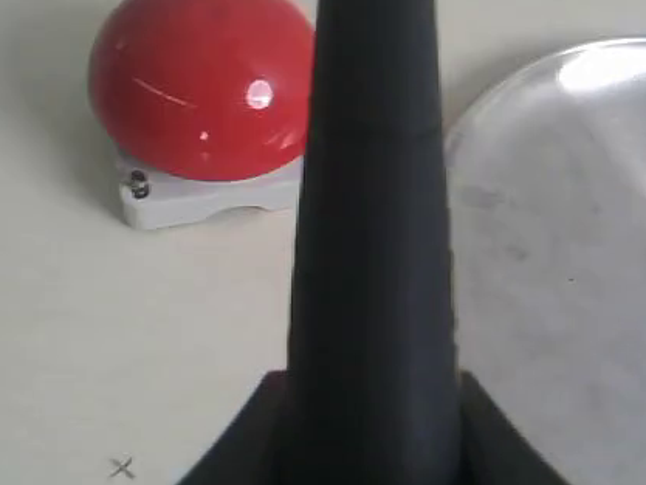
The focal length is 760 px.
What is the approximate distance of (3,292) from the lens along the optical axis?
0.292 meters

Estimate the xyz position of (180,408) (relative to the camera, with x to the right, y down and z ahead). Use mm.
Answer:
(-49, 58, 273)

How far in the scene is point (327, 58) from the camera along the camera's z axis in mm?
104

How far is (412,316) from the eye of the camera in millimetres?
87

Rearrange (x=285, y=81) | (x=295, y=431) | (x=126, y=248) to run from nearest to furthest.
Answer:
(x=295, y=431) → (x=285, y=81) → (x=126, y=248)

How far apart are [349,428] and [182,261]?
224 mm

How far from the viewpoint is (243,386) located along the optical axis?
0.908 feet

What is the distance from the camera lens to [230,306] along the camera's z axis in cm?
29.1

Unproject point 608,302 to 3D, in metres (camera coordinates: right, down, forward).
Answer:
(0.111, 0.024, 0.294)

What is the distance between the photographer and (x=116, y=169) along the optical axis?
0.944ft

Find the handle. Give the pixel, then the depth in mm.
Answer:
(367, 180), 93 mm

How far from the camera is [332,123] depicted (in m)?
0.099

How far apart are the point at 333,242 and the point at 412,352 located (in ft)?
0.053

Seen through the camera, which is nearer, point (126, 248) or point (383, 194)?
point (383, 194)

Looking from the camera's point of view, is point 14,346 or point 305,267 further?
point 14,346

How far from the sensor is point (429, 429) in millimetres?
83

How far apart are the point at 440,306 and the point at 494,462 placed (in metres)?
0.018

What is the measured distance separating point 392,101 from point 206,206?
7.90 inches
